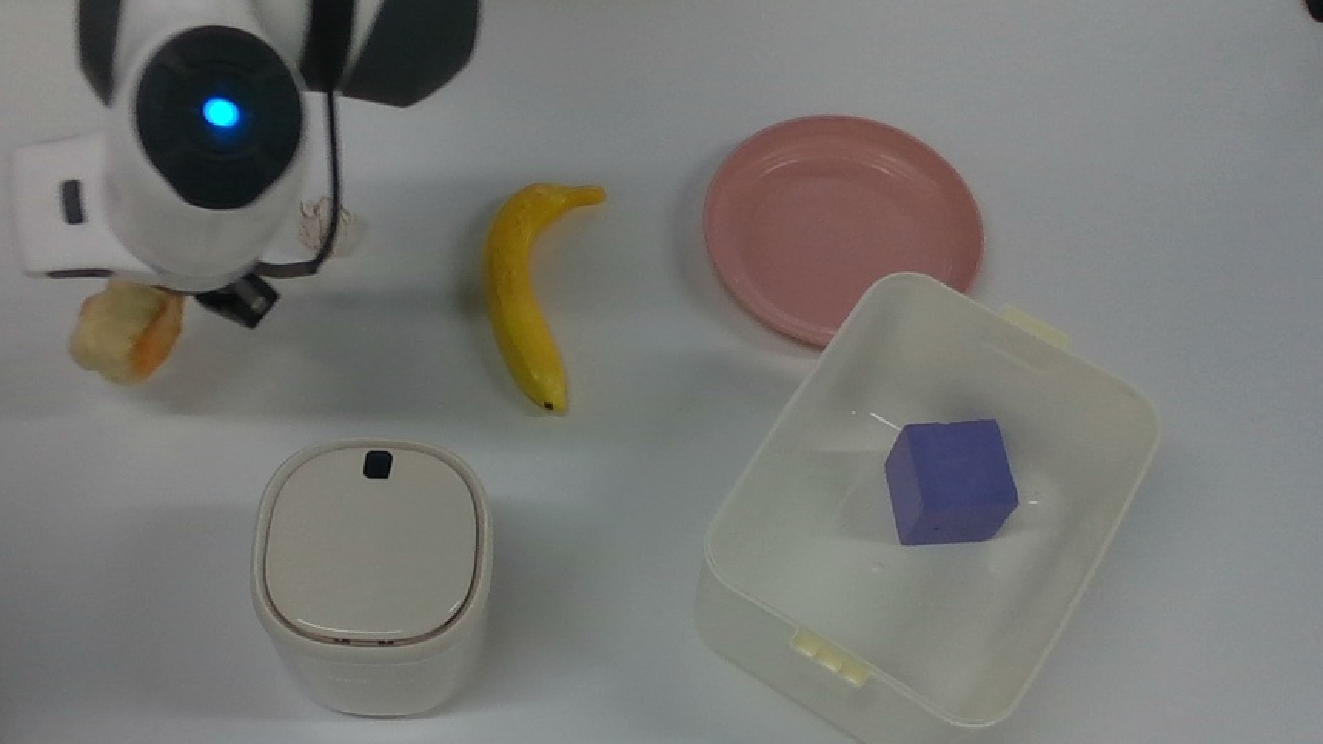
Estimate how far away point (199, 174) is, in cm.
55.4
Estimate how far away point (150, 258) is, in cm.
66.1
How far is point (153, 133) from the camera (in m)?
0.547
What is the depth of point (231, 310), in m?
0.823
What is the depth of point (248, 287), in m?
0.809
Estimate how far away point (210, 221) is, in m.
0.572
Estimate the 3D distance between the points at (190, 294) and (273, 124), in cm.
22.1
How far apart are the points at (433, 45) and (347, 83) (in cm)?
4.8
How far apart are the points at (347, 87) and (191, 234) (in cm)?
11.5
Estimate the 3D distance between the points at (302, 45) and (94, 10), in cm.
8.9
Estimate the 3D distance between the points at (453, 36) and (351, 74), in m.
0.050
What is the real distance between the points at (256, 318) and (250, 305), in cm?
0.8
